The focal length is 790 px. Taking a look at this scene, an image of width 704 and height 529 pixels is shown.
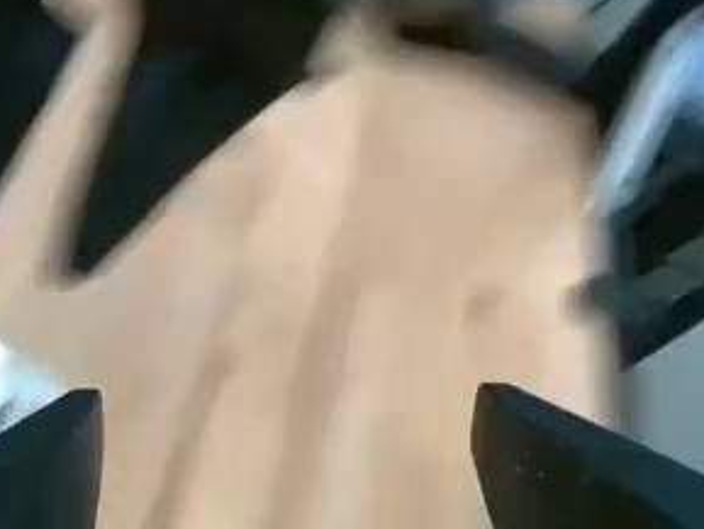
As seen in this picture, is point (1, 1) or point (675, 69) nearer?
point (1, 1)

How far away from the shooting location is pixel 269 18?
16.7 centimetres

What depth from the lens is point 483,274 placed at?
51.5cm

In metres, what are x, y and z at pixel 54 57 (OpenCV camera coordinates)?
(-0.083, -0.058, 0.210)

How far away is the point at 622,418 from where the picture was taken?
1.613ft

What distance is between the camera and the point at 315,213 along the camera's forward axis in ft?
1.570

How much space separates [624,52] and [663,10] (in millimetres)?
40

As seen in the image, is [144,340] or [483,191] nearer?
[144,340]

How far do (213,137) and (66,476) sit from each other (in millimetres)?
120

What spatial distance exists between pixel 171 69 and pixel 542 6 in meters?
0.667

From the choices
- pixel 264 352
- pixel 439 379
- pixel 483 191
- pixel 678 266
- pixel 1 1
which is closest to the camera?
pixel 1 1

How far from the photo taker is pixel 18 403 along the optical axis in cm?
29.9

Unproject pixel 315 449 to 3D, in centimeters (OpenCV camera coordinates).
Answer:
(-1.8, 8.8, 37.6)

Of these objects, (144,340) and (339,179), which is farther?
(339,179)

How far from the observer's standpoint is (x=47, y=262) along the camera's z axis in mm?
369

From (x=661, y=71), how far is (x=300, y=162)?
296mm

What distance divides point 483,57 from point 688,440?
1.421m

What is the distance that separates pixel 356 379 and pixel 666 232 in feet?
1.461

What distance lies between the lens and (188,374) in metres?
0.369

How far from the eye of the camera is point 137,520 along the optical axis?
31.4 centimetres

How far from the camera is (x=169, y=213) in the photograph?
42.4cm

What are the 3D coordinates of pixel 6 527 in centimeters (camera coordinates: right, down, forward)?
(-3.1, 2.4, 6.6)

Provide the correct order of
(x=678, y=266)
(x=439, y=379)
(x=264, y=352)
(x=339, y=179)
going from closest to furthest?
(x=264, y=352), (x=439, y=379), (x=339, y=179), (x=678, y=266)
